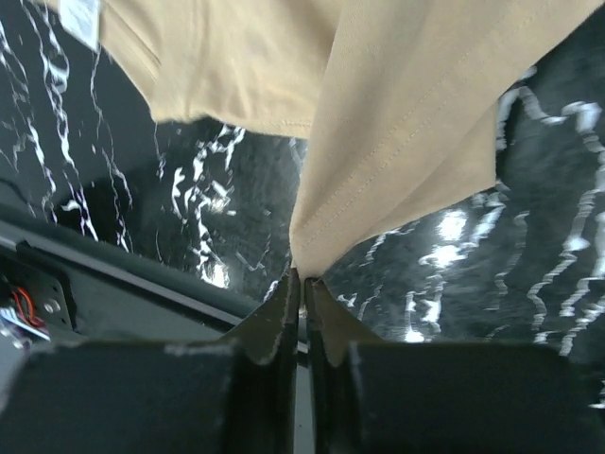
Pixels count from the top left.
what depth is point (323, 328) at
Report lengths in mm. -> 84 millimeters
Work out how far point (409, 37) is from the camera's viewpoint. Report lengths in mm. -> 154 millimeters
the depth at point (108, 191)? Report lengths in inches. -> 11.1 inches
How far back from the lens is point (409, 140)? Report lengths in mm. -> 168 millimeters
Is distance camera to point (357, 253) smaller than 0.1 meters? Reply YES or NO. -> NO
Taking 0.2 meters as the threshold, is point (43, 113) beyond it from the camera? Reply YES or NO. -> YES
